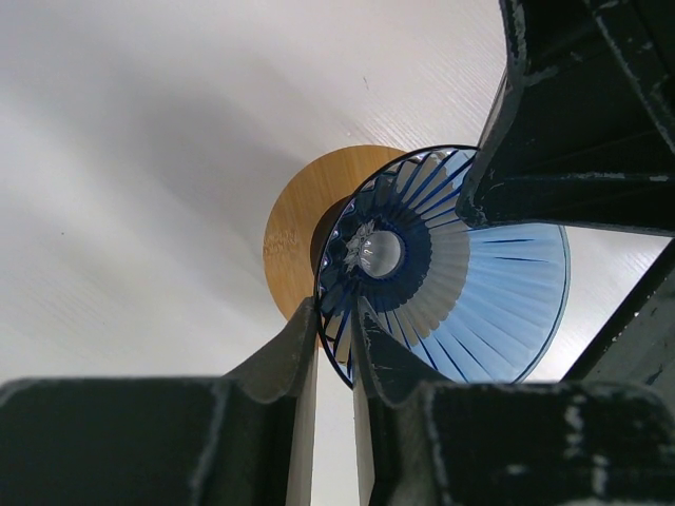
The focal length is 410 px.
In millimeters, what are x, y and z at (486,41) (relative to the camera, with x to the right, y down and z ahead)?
(120, -178, 338)

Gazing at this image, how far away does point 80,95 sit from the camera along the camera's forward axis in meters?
0.29

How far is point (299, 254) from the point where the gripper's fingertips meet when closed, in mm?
81

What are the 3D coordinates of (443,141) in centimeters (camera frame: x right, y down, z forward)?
(8.5, -9.5, 34.0)

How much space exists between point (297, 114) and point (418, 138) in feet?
0.33

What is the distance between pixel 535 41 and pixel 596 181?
53 mm

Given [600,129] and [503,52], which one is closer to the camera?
[600,129]

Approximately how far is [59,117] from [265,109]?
0.15m

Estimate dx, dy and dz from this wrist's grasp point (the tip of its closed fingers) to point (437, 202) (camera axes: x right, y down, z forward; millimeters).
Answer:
(40, -39, 16)

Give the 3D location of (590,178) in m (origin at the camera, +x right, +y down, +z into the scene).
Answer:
(0.069, -0.021, 0.113)

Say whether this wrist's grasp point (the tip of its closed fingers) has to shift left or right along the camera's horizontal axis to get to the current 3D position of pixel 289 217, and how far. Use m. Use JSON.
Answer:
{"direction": "left", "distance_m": 0.026}

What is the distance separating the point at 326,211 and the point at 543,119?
0.451 ft

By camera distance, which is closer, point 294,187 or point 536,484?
point 536,484

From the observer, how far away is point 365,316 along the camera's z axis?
0.398 feet

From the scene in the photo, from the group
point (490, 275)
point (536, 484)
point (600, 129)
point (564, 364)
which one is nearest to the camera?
point (536, 484)

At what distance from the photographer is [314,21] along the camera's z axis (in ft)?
1.03

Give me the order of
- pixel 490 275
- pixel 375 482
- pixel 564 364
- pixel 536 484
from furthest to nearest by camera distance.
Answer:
pixel 564 364, pixel 490 275, pixel 375 482, pixel 536 484

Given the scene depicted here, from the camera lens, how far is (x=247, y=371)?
0.08 m

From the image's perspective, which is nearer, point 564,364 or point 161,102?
point 161,102

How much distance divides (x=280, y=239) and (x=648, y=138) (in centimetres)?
16.6

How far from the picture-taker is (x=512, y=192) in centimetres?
13.6

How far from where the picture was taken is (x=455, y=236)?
0.18 m

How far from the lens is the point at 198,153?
31.0 cm

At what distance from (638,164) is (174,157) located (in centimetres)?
29.2

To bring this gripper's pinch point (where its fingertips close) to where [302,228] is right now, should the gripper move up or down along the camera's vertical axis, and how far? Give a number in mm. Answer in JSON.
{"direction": "up", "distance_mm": 33}

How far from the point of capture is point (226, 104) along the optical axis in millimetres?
310

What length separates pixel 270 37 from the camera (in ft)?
1.02
